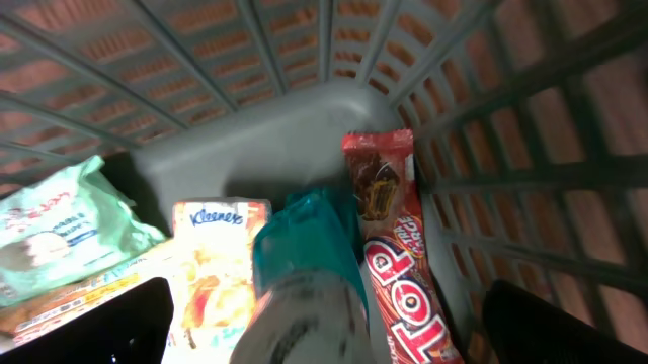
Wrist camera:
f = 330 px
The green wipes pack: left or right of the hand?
Left for the green wipes pack.

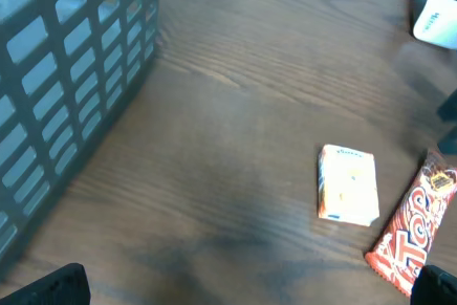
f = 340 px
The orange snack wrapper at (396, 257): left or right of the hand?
Right for the orange snack wrapper.

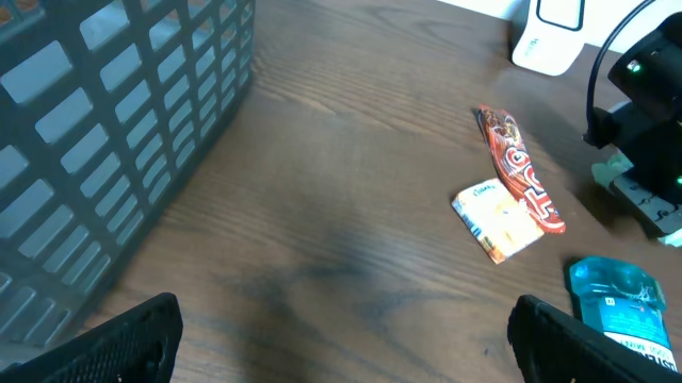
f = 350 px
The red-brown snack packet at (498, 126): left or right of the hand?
Right for the red-brown snack packet.

